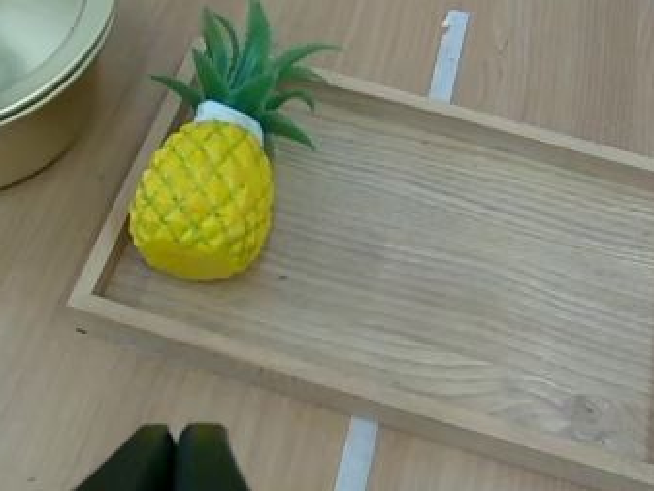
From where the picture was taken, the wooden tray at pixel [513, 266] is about 14.1 in away.
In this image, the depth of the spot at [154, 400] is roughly 12.5 in.
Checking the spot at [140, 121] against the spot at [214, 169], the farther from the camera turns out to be the spot at [140, 121].
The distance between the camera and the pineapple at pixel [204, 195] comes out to 11.5 in.
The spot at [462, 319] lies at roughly 13.5 in from the camera.
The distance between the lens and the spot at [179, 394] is 12.5 in.
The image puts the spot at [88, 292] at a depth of 12.2 in.
